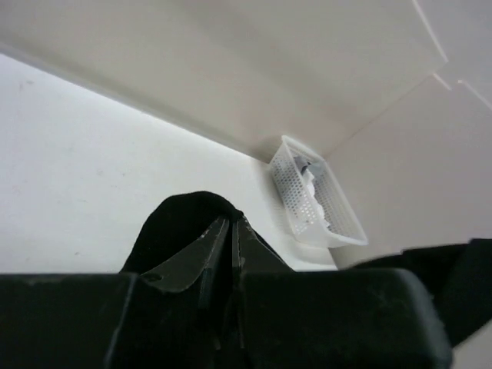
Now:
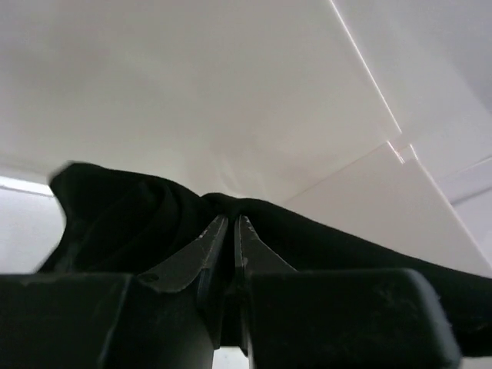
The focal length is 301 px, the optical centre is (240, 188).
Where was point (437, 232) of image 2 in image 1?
out of view
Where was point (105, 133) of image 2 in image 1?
[187, 47]
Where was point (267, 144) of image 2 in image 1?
[318, 66]
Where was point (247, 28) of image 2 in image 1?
out of view
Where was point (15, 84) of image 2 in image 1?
out of view
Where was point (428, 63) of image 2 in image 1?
out of view
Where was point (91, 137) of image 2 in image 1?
[177, 51]
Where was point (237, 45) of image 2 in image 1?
out of view
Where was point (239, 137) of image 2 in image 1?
[294, 57]
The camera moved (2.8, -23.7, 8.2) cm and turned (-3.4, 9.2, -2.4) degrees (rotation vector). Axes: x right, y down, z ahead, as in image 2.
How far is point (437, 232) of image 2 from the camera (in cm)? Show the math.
Same point in image 1: out of view, so can't triangulate
Estimated depth ≈ 70.3 cm
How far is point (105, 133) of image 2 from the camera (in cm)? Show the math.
Same point in image 1: (187, 47)
Lens distortion: small
Corrected for the turn = (187, 47) rotated by (3.4, -9.2, 2.4) degrees = (140, 15)
Shift in y = 15 − 133 = -118 px
Pixels from centre = 15 − 188 = -173 px
Depth = (focal length × move down − pixels from centre × move ahead) ÷ shift = (301 × (-23.7) − (-173) × 8.2) ÷ (-118) = (-7133.7 − (-1418.6)) ÷ (-118) = -5715.1 ÷ (-118) = 48.4 cm
